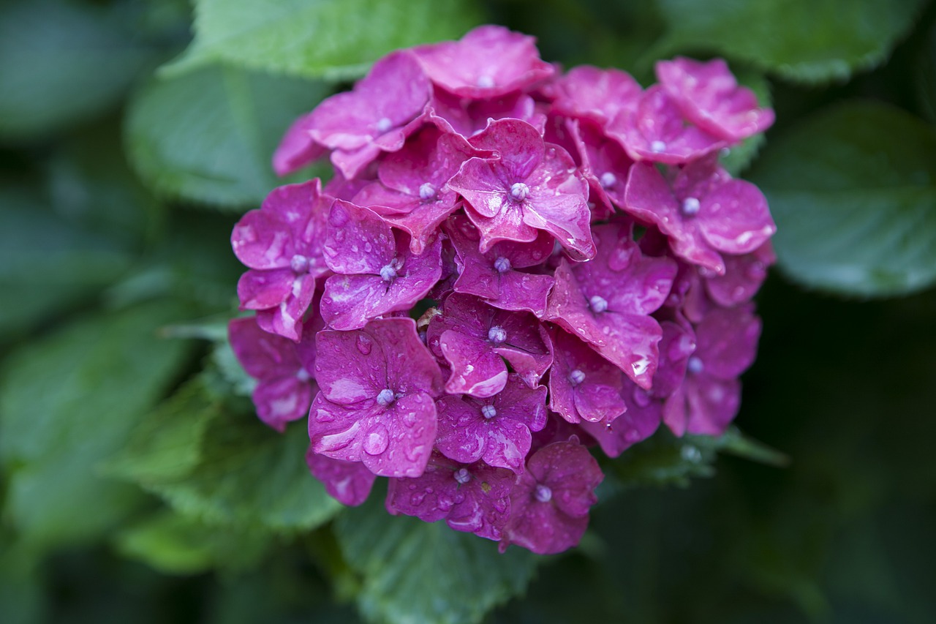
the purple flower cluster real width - 12.8 centimetres
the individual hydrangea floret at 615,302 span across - 3.5 centimetres
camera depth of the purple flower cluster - 22.9 centimetres
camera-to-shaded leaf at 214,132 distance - 35.6 centimetres
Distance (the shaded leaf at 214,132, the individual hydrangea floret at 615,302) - 17.2 centimetres
